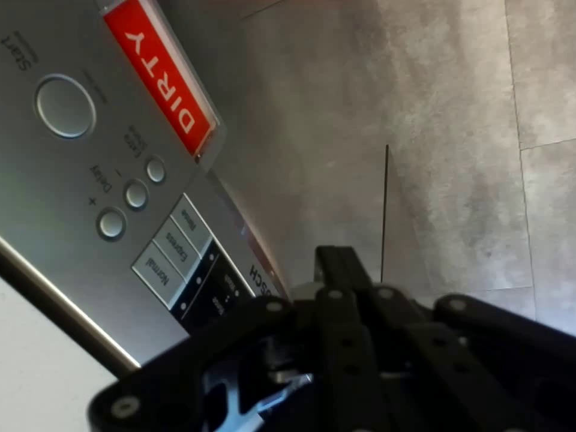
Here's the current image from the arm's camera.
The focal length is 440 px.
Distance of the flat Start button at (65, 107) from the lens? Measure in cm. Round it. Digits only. 15
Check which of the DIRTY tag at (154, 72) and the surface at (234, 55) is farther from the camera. surface at (234, 55)
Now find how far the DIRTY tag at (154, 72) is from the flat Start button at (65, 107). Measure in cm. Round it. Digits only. 6
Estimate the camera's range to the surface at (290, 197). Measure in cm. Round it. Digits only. 105
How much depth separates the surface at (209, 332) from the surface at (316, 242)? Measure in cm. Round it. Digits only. 104
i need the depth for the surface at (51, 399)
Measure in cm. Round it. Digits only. 14
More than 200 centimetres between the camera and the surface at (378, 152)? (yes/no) no
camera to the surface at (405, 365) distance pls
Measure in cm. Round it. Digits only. 11
